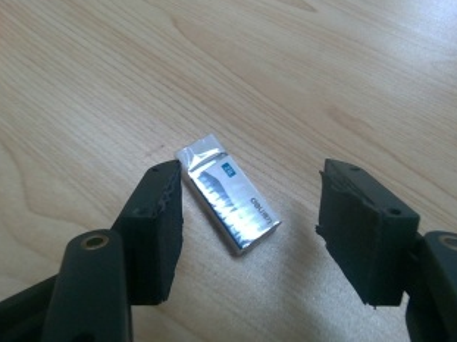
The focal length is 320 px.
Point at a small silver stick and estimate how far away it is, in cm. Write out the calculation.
Position in the image: (229, 203)
Opposite edges: (194, 142), (259, 239)
Span in pixels = sqrt((259 - 194)**2 + (239 - 142)**2) = 117 px
True span ~ 4.2 cm
Depth = focal length * true span / span in pixels = 320 * 4.2 / 117 = 11.5 cm
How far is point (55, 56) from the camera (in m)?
0.151
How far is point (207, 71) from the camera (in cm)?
14.9
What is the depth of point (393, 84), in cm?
14.9
